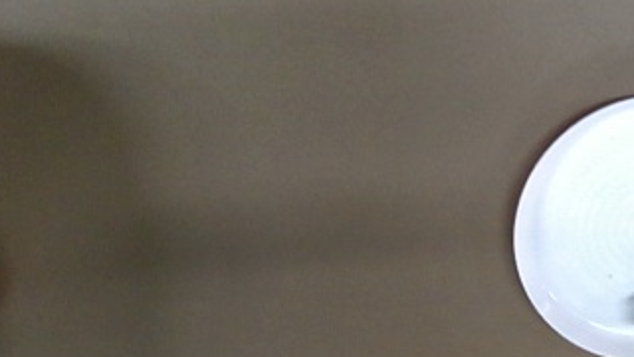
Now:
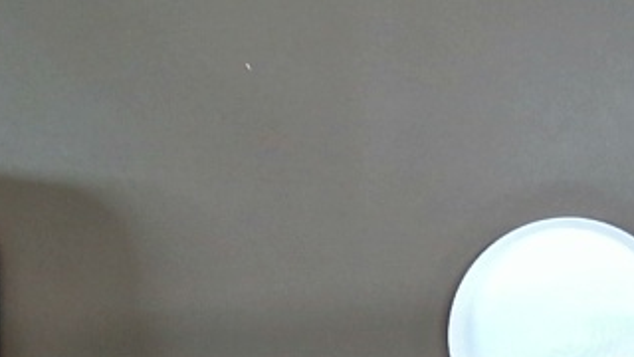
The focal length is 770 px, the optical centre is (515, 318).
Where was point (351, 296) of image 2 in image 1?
[394, 185]
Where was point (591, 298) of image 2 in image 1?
out of view
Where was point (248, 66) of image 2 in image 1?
out of view
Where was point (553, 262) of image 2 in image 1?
out of view
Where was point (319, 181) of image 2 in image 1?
[349, 40]
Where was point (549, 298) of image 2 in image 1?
out of view
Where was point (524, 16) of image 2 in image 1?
out of view
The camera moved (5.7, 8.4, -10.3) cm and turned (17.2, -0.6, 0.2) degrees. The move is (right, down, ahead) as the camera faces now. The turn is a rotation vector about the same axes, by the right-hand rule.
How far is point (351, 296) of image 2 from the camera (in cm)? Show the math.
Same point in image 1: (394, 185)
Lens distortion: small
Without the rotation = (394, 185) rotated by (-17.2, 0.6, -0.2) degrees = (403, 418)
Disparity in y = 418 - 296 = 122 px
Pixels from centre = 418 - 318 = 100 px
Depth = (focal length · move down - pixels from centre · move ahead) / disparity = (770 · 8.4 - 100 · (-10.3)) / 122 = (6468 - (-1030)) / 122 = 7498 / 122 = 61.5 cm
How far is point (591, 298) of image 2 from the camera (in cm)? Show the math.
Same point in image 1: out of view, so can't triangulate
Estimated depth ≈ 60.7 cm
